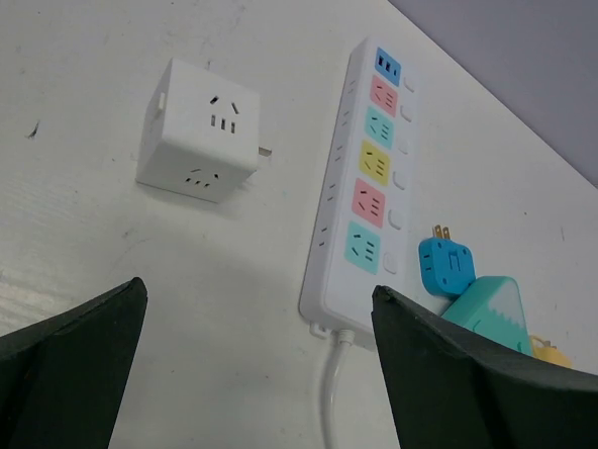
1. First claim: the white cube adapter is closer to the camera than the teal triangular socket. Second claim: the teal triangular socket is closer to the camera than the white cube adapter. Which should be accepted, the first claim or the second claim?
the first claim
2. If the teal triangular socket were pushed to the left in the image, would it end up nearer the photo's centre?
yes
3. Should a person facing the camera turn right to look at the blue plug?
no
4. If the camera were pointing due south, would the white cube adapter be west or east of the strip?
east
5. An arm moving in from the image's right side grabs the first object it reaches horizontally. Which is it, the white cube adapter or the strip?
the strip
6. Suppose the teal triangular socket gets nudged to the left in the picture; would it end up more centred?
yes
